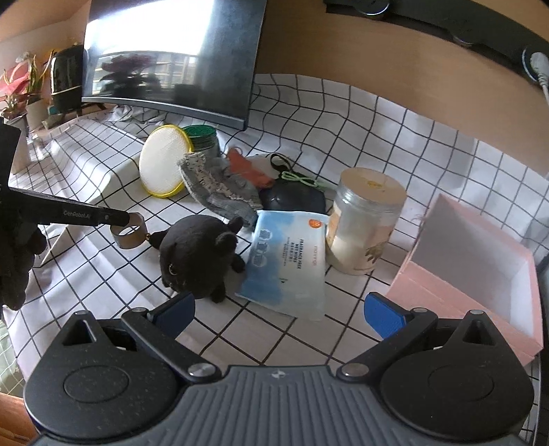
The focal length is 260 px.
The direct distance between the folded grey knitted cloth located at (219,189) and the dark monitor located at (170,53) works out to 32cm.
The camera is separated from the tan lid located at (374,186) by 25cm.
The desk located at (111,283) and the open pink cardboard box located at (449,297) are 35cm apart.
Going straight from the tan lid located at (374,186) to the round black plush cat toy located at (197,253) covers 18cm.
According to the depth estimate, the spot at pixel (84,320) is 7cm from the camera.
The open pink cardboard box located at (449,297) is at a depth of 20cm.
